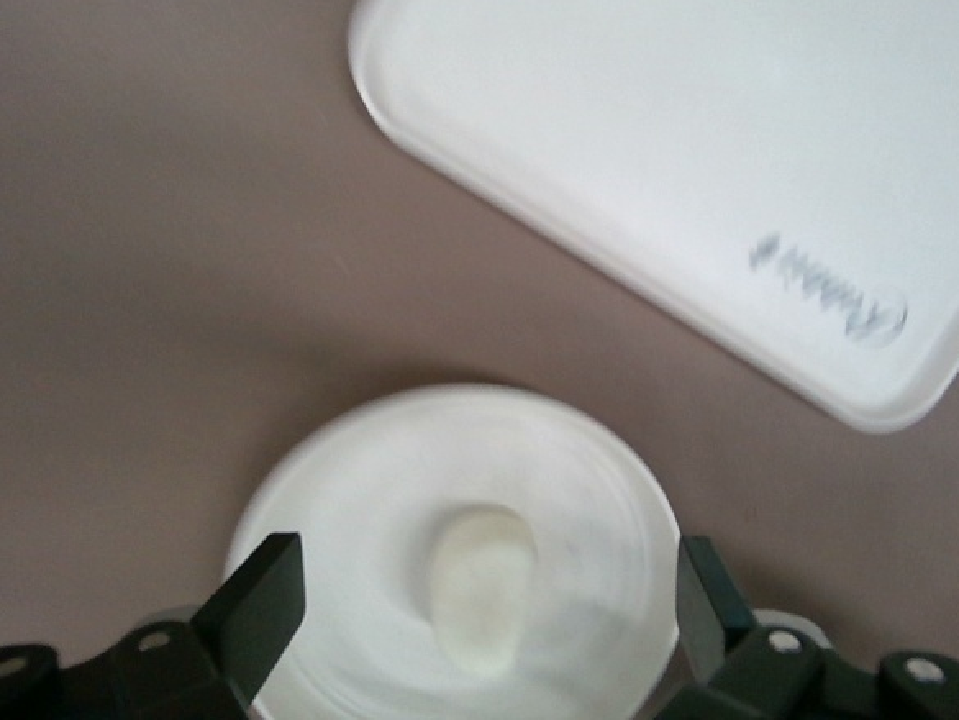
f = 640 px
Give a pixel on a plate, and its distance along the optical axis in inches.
328,492, 10.4 inches
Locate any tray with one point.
720,148
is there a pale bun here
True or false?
true
